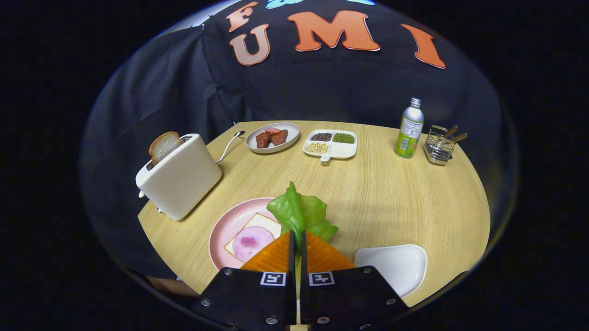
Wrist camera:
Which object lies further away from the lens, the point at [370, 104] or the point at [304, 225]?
the point at [370, 104]
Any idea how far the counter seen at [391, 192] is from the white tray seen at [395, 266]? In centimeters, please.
about 18.4 cm
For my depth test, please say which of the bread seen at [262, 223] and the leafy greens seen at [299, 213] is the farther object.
the bread
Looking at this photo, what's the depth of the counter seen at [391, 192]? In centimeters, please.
about 28.5 cm
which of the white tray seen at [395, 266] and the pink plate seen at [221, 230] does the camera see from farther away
the pink plate
